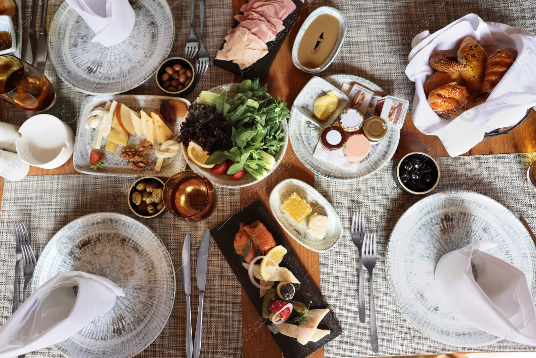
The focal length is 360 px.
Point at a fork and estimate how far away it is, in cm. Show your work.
Position in the image: (370, 267)
Edge pixels: (368, 234), (375, 352)
Apparent size = sqrt((375 - 368)**2 + (352 - 234)**2) = 118 px
Real size ~ 19.9 cm
Depth = focal length * real size / apparent size = 360 * 19.9 / 118 = 60.7 cm
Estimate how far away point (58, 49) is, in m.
0.666
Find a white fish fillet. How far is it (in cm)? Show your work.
Position in the image: (298, 331)
Edge pixels: (268, 327), (329, 334)
Apparent size = sqrt((329 - 268)**2 + (334 - 327)**2) = 61 px
Real size ~ 10.0 cm
Depth = focal length * real size / apparent size = 360 * 10.0 / 61 = 59.0 cm
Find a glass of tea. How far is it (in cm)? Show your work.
Position in the image: (189, 196)
Edge pixels: (164, 185), (215, 207)
Apparent size = sqrt((215 - 164)**2 + (207 - 185)**2) = 56 px
Real size ~ 8.8 cm
Depth = focal length * real size / apparent size = 360 * 8.8 / 56 = 56.6 cm
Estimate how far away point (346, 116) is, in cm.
61.4
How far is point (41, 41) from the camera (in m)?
0.670
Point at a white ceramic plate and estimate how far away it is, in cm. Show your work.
Position in the image: (114, 158)
Edge pixels: (75, 137), (180, 153)
Apparent size = sqrt((180 - 75)**2 + (153 - 137)**2) = 106 px
Real size ~ 18.5 cm
Depth = focal length * real size / apparent size = 360 * 18.5 / 106 = 62.8 cm
